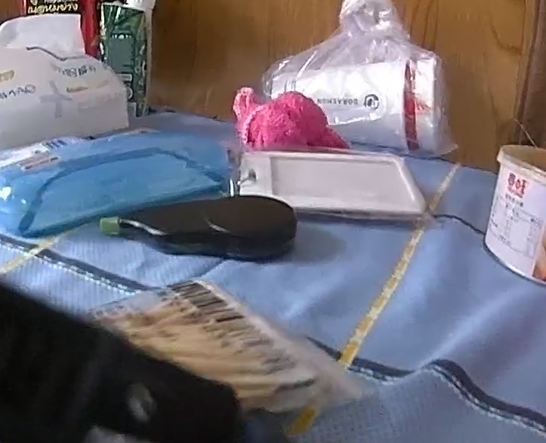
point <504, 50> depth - 0.506 meters
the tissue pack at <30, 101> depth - 0.385 meters
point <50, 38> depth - 0.430 meters
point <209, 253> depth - 0.262 meters
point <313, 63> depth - 0.489 meters
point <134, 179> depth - 0.302 meters
